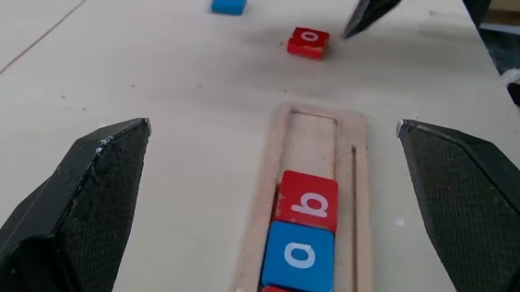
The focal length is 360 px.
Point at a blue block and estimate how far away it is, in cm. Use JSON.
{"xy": [300, 251], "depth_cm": 16.7}
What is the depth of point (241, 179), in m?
0.202
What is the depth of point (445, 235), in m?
0.080
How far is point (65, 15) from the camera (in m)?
0.319
